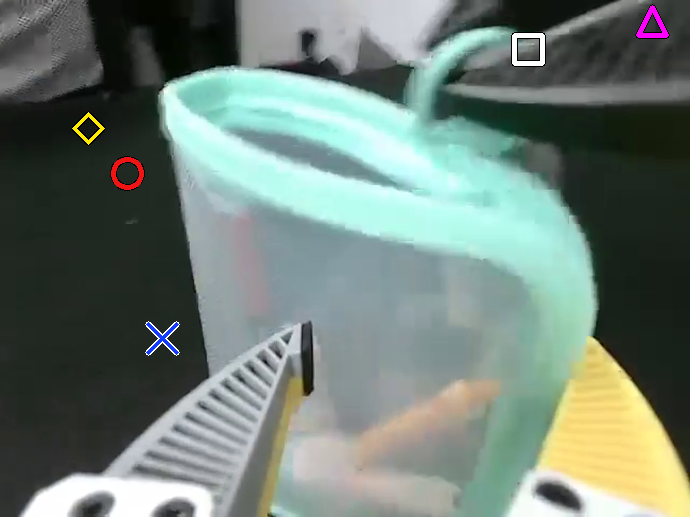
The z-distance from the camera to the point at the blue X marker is 30.7 cm.
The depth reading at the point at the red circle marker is 39.6 cm.
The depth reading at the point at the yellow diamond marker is 42.7 cm.
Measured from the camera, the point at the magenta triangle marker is 7.8 cm away.
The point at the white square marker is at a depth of 9.0 cm.
